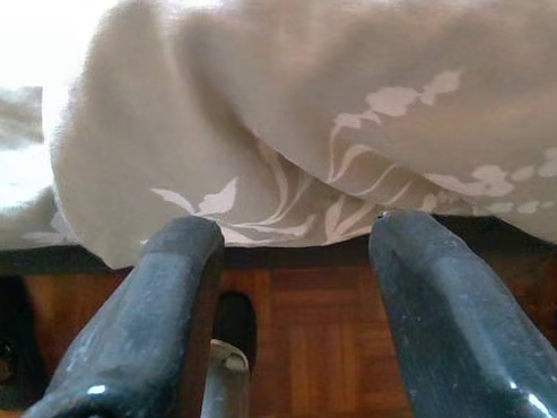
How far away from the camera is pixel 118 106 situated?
0.17 metres

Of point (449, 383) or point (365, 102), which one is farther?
point (365, 102)

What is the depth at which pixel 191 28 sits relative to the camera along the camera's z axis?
0.451 feet

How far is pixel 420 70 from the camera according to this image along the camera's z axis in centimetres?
14.9

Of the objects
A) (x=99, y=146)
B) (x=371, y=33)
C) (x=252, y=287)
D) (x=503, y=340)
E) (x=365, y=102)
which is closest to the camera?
(x=503, y=340)

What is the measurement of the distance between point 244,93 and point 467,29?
7.3cm

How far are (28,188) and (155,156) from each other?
0.11 m

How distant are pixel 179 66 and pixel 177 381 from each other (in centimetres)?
11.6

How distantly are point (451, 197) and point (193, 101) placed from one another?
0.14 metres

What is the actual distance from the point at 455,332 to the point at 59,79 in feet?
0.55

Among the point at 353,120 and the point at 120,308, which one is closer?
the point at 120,308

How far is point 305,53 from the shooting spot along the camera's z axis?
0.14 m

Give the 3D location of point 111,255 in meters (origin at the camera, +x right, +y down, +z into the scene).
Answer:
(-0.095, 0.026, 0.255)

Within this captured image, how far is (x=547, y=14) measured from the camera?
0.442ft

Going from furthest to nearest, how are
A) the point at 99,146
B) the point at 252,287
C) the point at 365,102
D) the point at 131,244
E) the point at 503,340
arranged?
the point at 252,287
the point at 131,244
the point at 99,146
the point at 365,102
the point at 503,340

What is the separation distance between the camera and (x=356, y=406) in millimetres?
693

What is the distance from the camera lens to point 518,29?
0.14 m

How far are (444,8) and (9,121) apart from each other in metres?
0.21

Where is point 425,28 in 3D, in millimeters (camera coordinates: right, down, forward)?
(45, -55, 137)

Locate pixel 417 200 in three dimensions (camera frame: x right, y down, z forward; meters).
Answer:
(0.070, -0.004, 0.228)

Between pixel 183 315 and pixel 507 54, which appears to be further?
pixel 507 54

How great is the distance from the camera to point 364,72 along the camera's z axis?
0.15 m

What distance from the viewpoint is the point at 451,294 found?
6.5 cm
